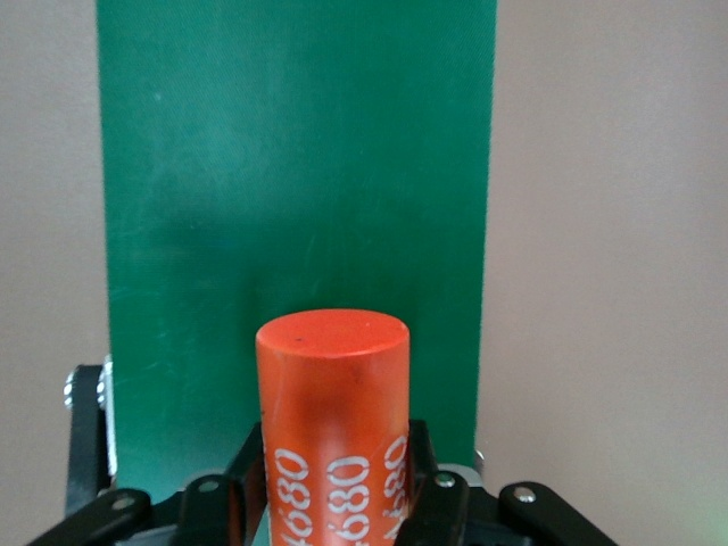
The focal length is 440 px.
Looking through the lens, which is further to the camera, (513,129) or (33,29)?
(513,129)

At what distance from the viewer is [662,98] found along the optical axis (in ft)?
0.947

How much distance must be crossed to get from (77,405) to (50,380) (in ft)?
0.165

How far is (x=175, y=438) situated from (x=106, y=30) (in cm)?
14.5

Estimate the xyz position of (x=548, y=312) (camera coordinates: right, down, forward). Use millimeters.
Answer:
(118, 22, 287)

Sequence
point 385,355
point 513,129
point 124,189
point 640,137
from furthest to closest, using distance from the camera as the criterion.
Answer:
point 640,137 → point 513,129 → point 124,189 → point 385,355

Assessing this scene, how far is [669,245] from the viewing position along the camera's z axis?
303 millimetres

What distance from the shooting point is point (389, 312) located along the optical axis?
17.5 cm

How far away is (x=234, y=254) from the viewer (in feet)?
0.530

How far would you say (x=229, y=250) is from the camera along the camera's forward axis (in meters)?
0.161

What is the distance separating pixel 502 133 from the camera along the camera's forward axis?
267 mm

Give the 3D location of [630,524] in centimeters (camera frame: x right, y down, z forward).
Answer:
(19.3, 18.1, 32.1)

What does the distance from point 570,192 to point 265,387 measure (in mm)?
241

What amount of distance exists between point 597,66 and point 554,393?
212mm

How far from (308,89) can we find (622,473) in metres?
0.331

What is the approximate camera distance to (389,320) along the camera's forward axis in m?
0.144

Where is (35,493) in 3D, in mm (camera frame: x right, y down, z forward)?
(-174, 113, 230)

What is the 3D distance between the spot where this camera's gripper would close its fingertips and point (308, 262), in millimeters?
69

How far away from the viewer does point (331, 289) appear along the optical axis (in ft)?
0.556

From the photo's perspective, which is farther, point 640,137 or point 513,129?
point 640,137

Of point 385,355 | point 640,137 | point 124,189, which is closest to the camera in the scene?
point 385,355

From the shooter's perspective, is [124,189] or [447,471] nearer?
[447,471]

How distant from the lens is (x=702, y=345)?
318 mm

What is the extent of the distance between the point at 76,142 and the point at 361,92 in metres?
0.153

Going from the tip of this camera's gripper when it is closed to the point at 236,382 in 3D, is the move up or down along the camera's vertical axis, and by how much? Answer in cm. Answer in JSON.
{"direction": "up", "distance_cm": 2.2}

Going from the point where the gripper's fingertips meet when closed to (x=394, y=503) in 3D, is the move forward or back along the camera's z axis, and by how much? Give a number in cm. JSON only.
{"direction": "back", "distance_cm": 3.7}

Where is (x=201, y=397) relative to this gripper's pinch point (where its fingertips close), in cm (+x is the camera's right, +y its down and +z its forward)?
(-5.3, -1.7, 0.3)
